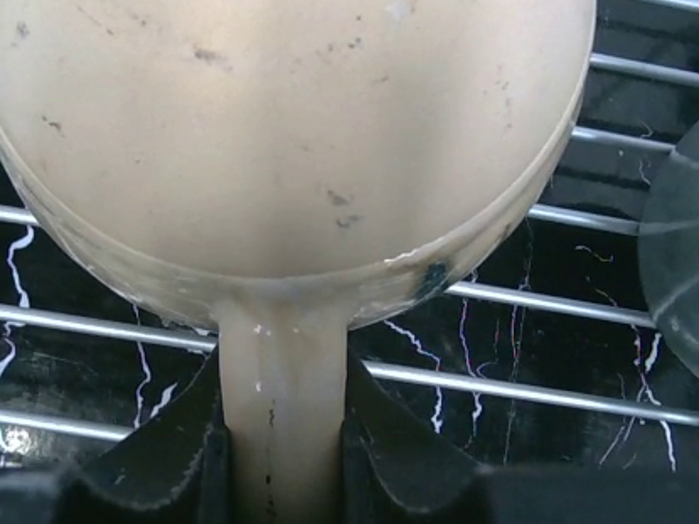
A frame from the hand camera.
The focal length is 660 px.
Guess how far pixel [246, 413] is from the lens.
It's about 97 mm away.

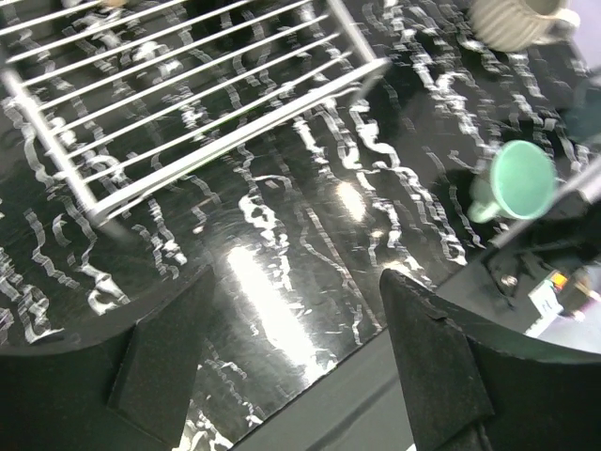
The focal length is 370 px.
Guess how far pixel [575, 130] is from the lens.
It's about 517 mm away.

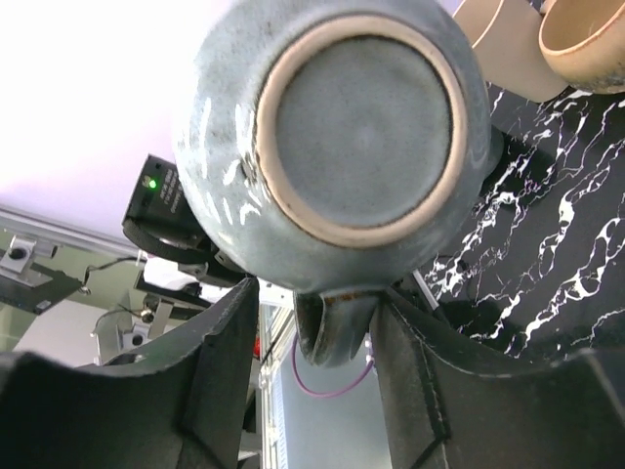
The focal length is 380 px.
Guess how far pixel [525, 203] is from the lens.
It's about 411 mm away.

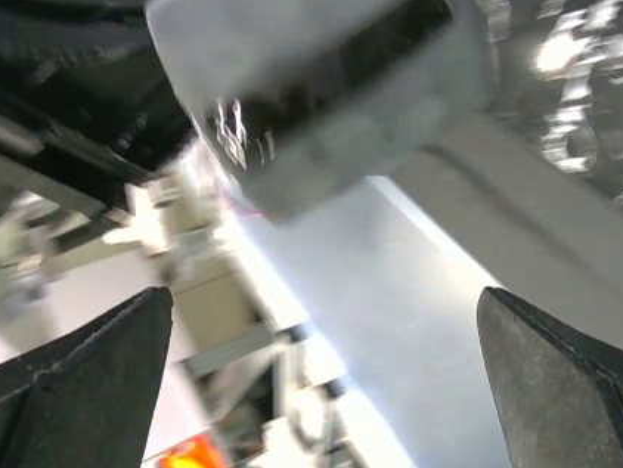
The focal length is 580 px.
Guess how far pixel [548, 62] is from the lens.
It's about 333 mm away.

